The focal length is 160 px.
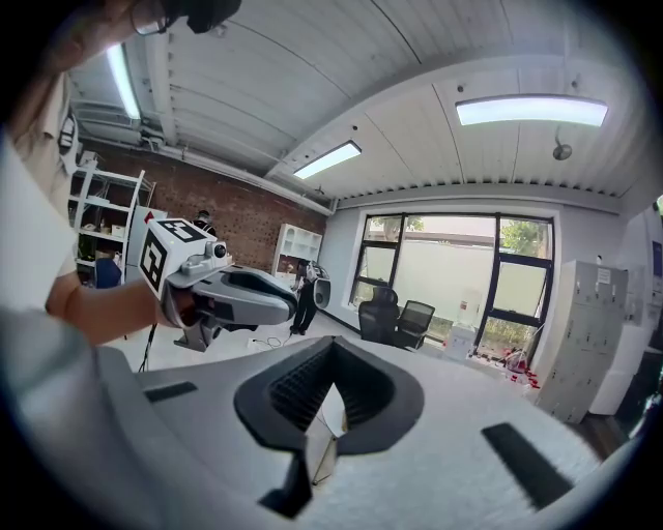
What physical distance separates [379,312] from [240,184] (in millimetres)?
3327

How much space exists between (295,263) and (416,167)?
3156 millimetres

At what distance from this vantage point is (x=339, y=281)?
3635mm

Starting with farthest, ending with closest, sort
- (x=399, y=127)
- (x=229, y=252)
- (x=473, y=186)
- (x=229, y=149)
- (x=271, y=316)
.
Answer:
1. (x=229, y=252)
2. (x=229, y=149)
3. (x=473, y=186)
4. (x=399, y=127)
5. (x=271, y=316)

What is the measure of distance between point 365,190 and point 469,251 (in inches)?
91.04

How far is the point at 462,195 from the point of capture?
1907 millimetres

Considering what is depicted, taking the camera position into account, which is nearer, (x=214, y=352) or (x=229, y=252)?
(x=214, y=352)

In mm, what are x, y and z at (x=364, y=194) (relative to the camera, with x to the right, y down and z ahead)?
(627, -1445, 3291)

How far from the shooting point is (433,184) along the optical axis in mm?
2241

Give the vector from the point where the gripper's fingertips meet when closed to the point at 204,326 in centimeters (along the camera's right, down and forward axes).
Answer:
(-14.6, 2.6, 3.5)

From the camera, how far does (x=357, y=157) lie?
6.887ft

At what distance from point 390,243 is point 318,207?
71.73 inches

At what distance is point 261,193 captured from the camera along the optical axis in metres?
3.00

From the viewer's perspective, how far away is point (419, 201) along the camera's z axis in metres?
2.54

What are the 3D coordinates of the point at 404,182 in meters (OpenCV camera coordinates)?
(1.206, -1.344, 2.459)

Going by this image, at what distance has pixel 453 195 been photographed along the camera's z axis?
6.613ft

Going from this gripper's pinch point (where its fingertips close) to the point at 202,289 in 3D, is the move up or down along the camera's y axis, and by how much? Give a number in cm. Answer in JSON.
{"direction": "up", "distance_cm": 2.3}

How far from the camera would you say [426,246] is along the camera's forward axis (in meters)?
2.68

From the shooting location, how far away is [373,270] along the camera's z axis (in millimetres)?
3429

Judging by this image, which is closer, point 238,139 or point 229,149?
point 238,139

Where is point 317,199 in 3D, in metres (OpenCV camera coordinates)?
(-0.490, -1.596, 3.993)

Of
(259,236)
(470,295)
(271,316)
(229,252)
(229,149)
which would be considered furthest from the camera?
(259,236)

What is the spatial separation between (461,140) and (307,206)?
3.22m

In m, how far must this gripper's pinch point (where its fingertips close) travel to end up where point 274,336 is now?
2.57

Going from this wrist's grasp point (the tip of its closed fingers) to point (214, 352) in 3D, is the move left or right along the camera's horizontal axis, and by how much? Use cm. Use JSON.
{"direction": "left", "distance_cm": 142.5}

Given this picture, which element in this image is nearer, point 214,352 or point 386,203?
point 214,352

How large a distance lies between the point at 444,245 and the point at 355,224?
1.94 meters
